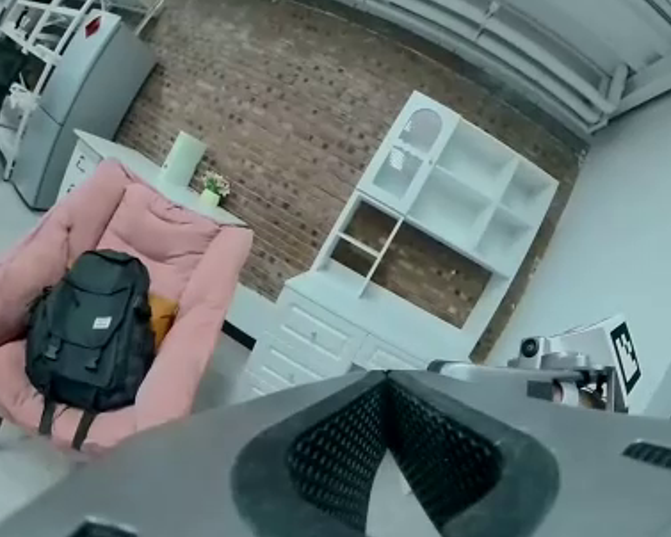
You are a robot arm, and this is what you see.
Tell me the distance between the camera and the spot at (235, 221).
1.69 m

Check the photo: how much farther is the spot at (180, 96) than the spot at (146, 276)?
1.05 m

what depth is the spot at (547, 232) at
1.46 m

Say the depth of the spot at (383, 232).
1.61 m

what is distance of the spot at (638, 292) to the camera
0.70 m

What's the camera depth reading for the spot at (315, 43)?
1.57 m

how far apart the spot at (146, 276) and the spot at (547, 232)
2.12 m

